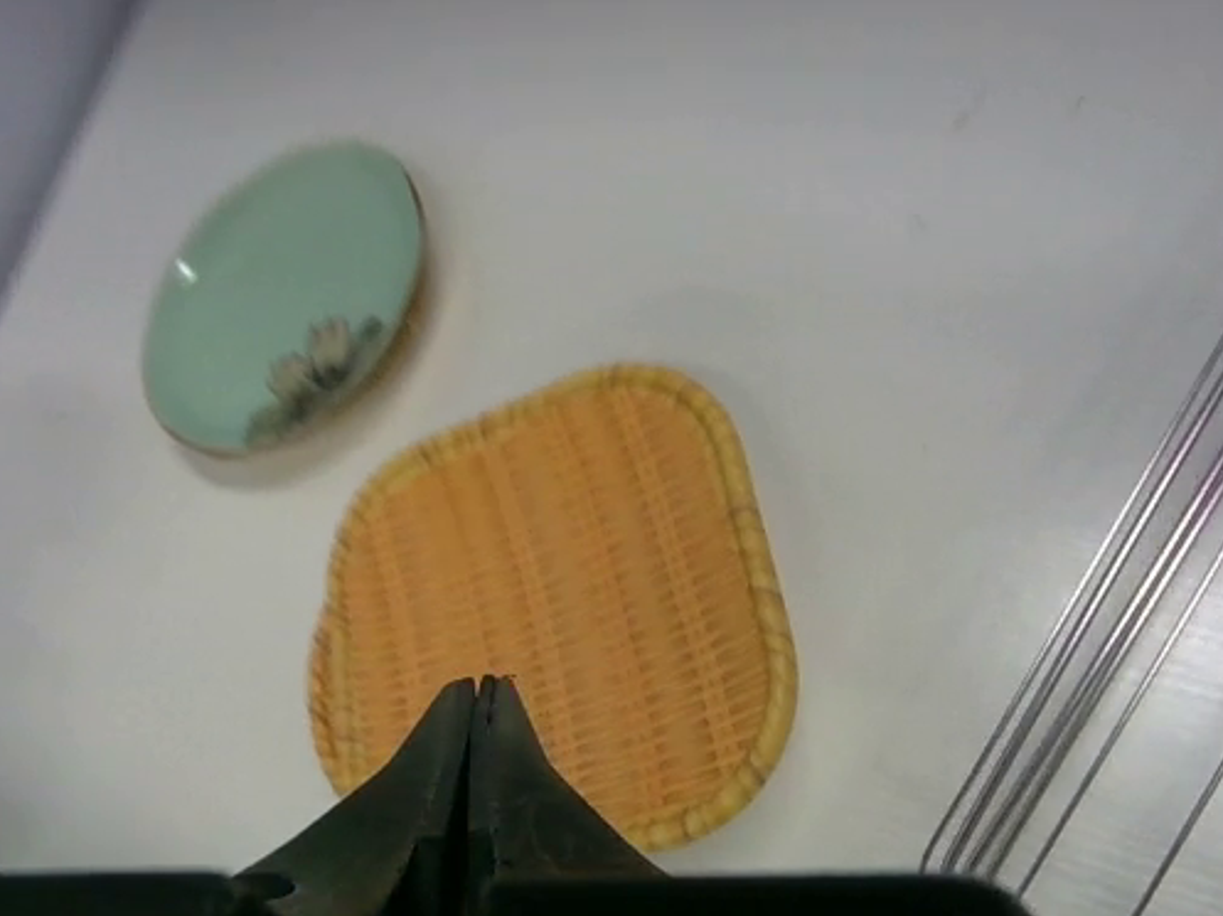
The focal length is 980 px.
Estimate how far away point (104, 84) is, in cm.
71.4
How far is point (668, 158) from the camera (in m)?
0.475
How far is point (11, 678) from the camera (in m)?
0.572
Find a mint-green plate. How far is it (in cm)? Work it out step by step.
Location: (281, 304)
Edges: (150, 405), (415, 193)
Apparent span = √((415 − 150)² + (405 − 193)²) = 339 px
True span ≈ 19.3 cm
Depth = focal length × true span ÷ apparent span = 980 × 19.3 ÷ 339 = 55.8 cm
